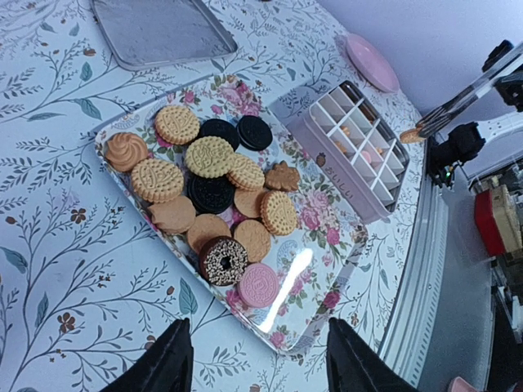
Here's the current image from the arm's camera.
(1) What is the vector from the point where the gripper's fingertips close together to the pink cookie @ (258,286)? Camera axes: x right, y down, z forward. Unit: cm.
Solution: -0.1, 3.8, 16.3
